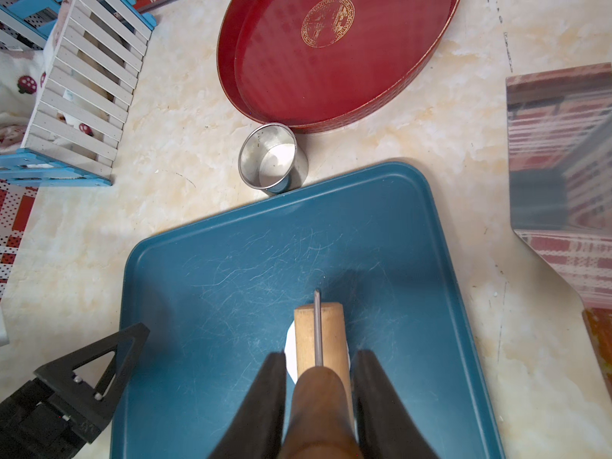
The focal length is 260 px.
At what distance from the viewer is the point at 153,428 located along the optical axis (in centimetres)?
29.3

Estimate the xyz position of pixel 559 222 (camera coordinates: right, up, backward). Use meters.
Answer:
(0.199, 0.005, -0.192)

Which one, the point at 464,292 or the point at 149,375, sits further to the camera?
the point at 149,375

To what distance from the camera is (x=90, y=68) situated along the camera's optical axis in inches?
15.90

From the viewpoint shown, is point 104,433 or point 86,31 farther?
point 86,31

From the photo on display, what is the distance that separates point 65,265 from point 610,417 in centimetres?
64.7

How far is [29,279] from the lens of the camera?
462mm

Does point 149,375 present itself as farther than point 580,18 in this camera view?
Yes

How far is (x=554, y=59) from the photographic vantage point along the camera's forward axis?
0.217 m

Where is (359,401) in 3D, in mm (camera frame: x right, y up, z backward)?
(14, -42, -67)

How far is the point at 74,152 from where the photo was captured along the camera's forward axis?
0.394 m

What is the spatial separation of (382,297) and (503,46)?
0.829 feet

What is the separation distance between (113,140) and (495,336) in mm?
573

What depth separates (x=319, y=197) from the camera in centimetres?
27.4

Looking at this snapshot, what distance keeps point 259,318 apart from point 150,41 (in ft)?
1.711

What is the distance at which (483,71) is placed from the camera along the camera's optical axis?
0.783ft

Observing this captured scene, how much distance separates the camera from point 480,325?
19.8 cm
